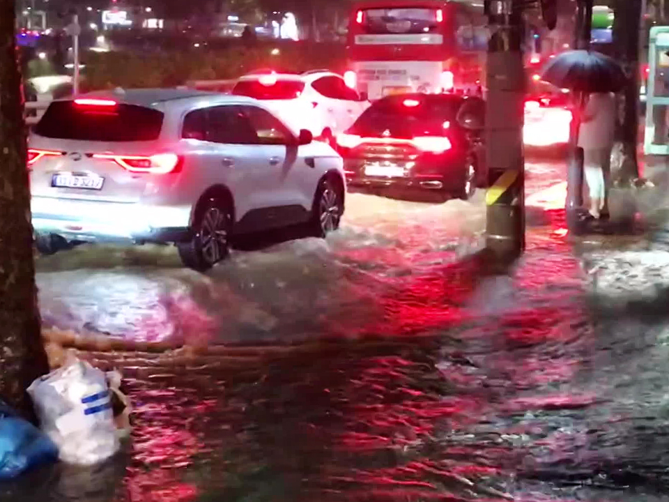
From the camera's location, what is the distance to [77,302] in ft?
34.0

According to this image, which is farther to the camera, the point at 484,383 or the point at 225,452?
the point at 484,383

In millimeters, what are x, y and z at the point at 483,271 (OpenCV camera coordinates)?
(1562, 215, 12199)

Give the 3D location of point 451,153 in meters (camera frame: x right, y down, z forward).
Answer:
(1.74, -1.44, 17.33)

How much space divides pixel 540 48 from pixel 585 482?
35.4 metres

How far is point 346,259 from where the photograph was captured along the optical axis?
13.0 meters

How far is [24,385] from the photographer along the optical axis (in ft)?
21.7

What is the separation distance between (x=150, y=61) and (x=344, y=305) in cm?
2115

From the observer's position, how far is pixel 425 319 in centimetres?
1000

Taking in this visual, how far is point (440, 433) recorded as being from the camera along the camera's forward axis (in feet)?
22.7

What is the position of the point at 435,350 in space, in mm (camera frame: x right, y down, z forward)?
(774, 758, 8918)

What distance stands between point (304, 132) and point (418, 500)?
839cm

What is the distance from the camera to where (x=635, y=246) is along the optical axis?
45.8 ft

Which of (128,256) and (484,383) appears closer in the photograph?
(484,383)

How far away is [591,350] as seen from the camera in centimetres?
894

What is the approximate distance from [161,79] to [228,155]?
60.5ft

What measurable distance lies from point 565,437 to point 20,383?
3127 mm

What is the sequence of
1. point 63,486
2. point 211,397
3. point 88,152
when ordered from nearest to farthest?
point 63,486
point 211,397
point 88,152

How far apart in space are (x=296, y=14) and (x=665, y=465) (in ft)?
183

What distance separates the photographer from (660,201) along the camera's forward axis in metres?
18.5

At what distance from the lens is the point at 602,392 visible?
7.80 meters

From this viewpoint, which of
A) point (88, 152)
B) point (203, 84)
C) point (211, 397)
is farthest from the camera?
point (203, 84)
